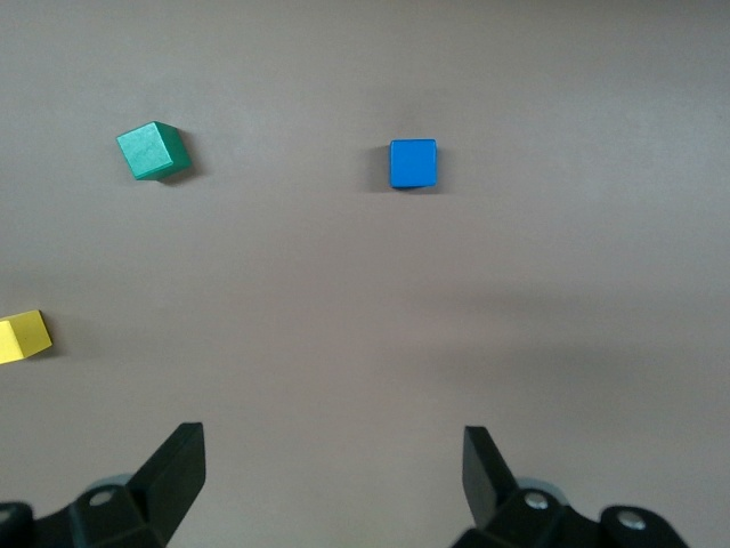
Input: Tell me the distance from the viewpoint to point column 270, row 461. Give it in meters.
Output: ~0.606 meters
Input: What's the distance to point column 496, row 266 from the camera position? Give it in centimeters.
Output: ~55.0 centimeters
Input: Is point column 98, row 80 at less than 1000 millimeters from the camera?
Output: Yep
